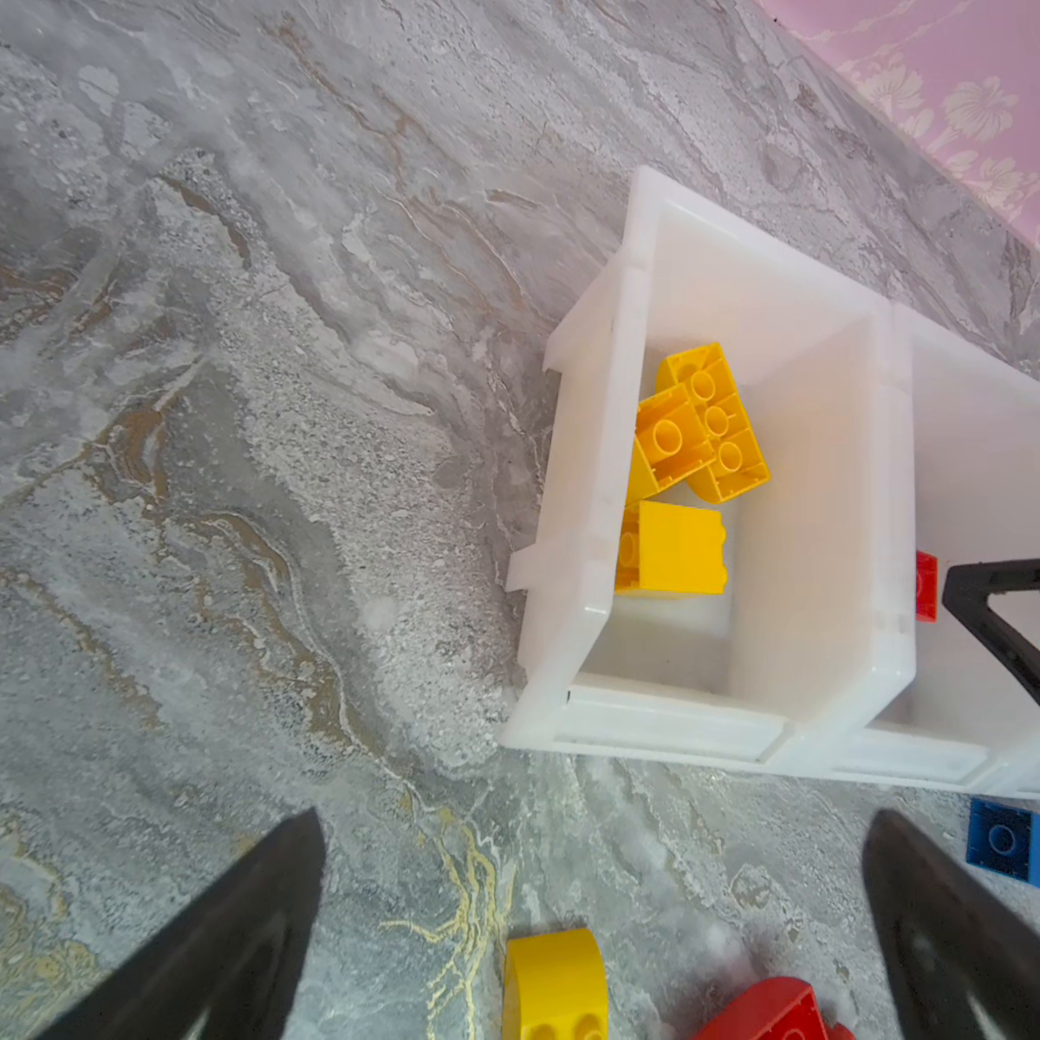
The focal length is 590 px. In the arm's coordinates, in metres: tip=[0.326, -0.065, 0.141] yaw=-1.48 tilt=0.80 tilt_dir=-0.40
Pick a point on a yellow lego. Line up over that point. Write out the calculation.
Yellow lego: pixel (556, 969)
Spot straight below the gripper: (427, 741)
Error right in the picture ≈ 0.046 m
Error up in the picture ≈ -0.071 m
Picture right, in the arm's axes = (cos(yaw), sin(yaw)) = (cos(-1.48), sin(-1.48)) = (0.091, -0.996)
Picture up, in the arm's axes = (-sin(yaw), cos(yaw)) = (0.996, 0.091)
Move = error right * picture right + error up * picture up = 0.046 * (0.091, -0.996) + (-0.071) * (0.996, 0.091) = (-0.067, -0.052) m
New position = tip + move = (0.326, -0.065) + (-0.067, -0.052) = (0.259, -0.117) m
Distance to move = sqrt((-0.067)^2 + (-0.052)^2) = 0.085 m
Lined up before the move (within 0.02 m)? 0.085 >= 0.02, so no
